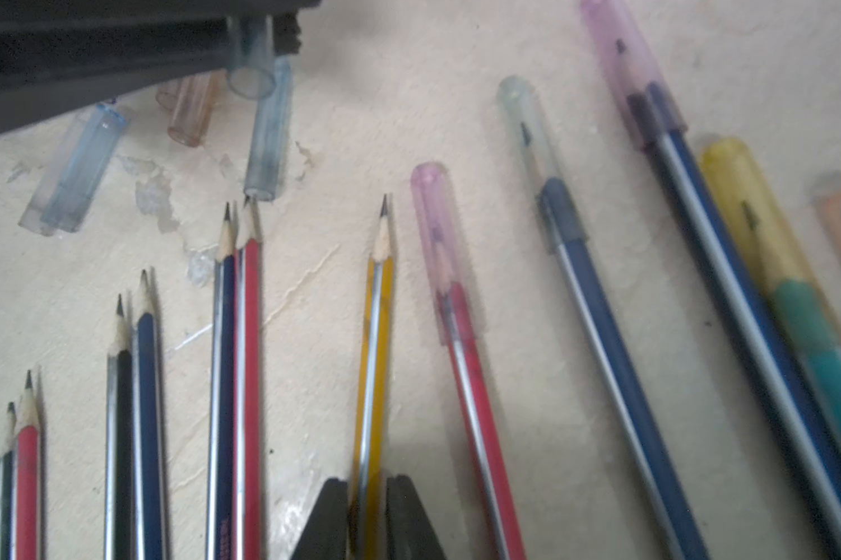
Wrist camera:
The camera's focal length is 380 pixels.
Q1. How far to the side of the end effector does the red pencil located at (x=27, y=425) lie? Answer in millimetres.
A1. left: 116

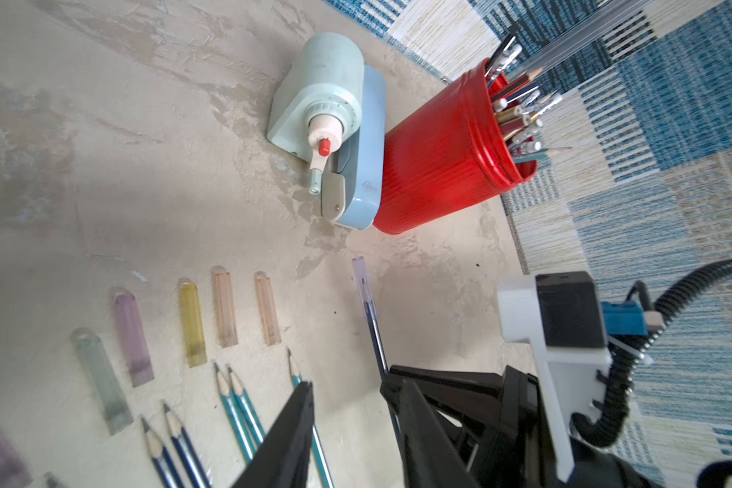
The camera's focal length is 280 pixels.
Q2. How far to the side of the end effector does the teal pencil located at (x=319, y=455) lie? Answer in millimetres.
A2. left: 30

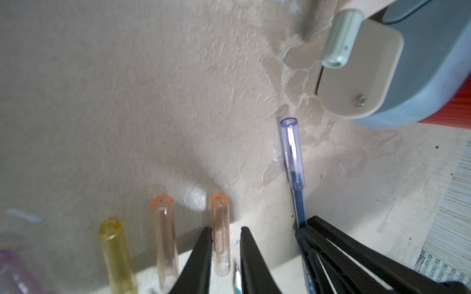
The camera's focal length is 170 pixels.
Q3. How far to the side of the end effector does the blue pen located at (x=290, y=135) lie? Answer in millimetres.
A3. right: 39

